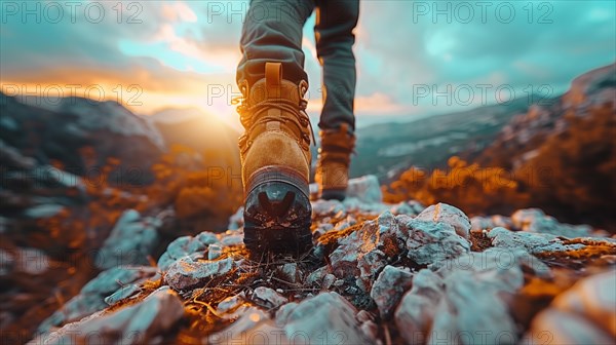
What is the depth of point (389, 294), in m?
0.208
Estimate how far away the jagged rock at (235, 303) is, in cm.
23.0
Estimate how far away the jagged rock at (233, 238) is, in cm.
48.6
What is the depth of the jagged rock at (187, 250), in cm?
52.7
